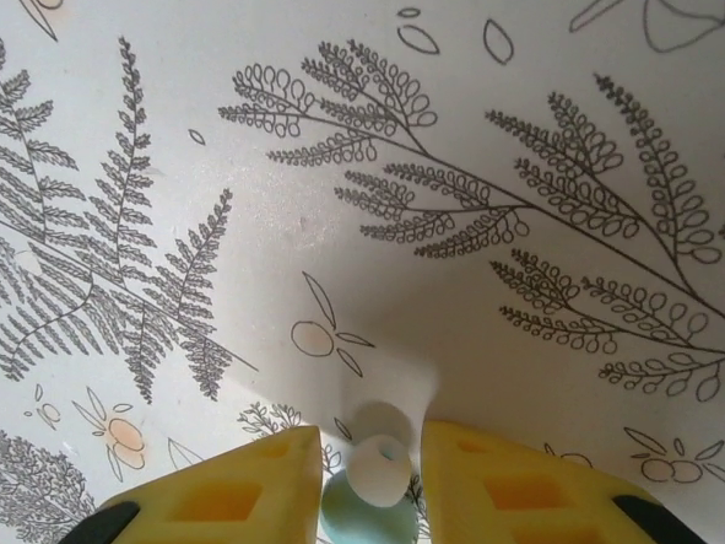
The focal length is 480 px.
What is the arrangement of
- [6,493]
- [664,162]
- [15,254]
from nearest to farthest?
1. [664,162]
2. [15,254]
3. [6,493]

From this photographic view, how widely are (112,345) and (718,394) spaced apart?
0.384ft

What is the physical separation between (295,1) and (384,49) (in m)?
0.01

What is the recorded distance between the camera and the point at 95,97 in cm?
8.2

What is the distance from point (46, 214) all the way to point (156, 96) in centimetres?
4.0

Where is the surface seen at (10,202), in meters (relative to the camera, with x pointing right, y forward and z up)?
(-0.073, 0.099, 0.015)

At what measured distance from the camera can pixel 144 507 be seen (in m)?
0.06

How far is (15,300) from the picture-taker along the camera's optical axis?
0.371 ft

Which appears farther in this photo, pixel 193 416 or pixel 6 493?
pixel 6 493

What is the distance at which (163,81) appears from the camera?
0.08 metres

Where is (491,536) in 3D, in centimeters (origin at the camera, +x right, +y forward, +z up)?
(1.5, 5.6, -3.1)

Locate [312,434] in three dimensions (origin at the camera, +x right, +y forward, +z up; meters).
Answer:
(-0.009, 0.086, -0.029)

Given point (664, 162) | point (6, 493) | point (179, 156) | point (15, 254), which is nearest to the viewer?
point (664, 162)

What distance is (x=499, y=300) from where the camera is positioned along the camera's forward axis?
7.5 cm

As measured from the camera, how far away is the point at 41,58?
0.08 m

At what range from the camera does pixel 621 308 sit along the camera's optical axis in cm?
7.0

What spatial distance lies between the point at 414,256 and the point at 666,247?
3.6 cm

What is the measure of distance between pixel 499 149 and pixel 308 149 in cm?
2.9

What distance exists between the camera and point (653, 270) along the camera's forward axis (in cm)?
6.6

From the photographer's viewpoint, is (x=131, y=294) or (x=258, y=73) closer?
(x=258, y=73)

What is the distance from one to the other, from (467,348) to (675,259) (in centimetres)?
3.3

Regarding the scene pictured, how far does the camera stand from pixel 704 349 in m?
0.07

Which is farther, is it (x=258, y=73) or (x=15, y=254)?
(x=15, y=254)
